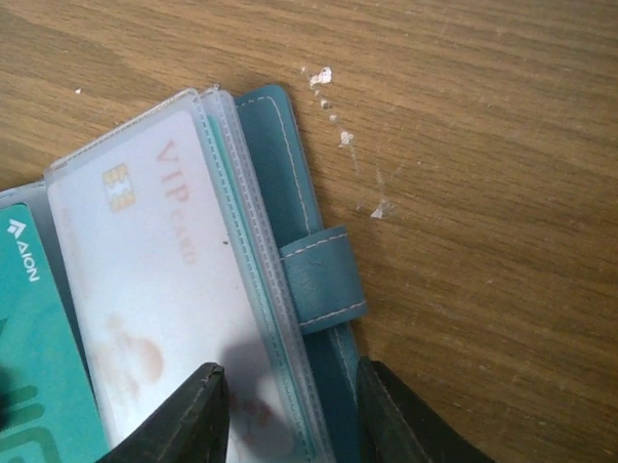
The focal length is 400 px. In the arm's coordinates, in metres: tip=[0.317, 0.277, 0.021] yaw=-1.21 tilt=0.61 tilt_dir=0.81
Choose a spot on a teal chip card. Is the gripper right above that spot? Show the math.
Teal chip card: at (17, 340)
Going straight down, the gripper lands at: (293, 385)
Offset right in the image ≈ -0.079 m
Offset up in the image ≈ 0.008 m
Image right, in the arm's axes = (cos(yaw), sin(yaw)) = (cos(-1.21), sin(-1.21)) = (0.353, -0.936)
Image up, in the arm's axes = (-sin(yaw), cos(yaw)) = (0.936, 0.353)
Move = offset right · image right + offset up · image up = -0.079 · (0.353, -0.936) + 0.008 · (0.936, 0.353) = (-0.020, 0.077) m
New position = tip + move = (0.317, 0.277) + (-0.020, 0.077) = (0.297, 0.354) m
Length of the move = √((-0.020)² + 0.077²) = 0.080 m
Lined up (within 0.02 m)? 0.080 ≥ 0.02, so no
